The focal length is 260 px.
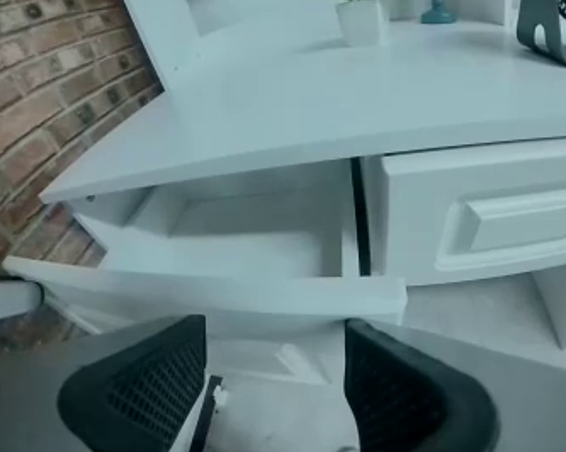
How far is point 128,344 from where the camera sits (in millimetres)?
68

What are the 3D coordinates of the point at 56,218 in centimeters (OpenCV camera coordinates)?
(-40.8, -0.4, 37.5)

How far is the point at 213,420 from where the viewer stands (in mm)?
680

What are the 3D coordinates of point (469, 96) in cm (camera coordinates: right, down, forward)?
(13.8, -9.1, 15.0)

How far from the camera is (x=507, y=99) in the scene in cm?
13.7

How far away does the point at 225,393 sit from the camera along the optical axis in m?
0.730

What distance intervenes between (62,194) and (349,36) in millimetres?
447

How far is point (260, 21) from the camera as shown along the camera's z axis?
21.07 inches

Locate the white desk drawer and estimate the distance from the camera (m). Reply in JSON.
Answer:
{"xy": [220, 288], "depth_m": 0.115}

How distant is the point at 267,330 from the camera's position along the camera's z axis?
11.7cm

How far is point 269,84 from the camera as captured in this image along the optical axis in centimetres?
27.7

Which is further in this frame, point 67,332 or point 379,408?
point 67,332

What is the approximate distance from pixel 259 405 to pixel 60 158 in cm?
79.5

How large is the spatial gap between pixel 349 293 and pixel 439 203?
0.106 meters

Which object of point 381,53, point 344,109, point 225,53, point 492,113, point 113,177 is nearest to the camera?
point 492,113

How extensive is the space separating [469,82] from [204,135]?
232mm

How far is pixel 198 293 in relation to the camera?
116 millimetres

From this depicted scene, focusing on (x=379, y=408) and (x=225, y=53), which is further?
(x=225, y=53)
